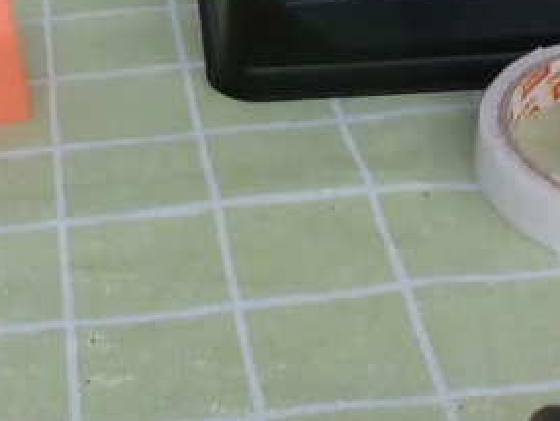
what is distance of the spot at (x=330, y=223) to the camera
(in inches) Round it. around 16 in
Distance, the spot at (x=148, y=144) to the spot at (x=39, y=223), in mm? around 55 mm
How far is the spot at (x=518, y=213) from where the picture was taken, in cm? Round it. around 40 cm
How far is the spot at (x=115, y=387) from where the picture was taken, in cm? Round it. around 34 cm
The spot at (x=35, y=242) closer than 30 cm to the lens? no
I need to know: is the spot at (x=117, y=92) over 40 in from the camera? no
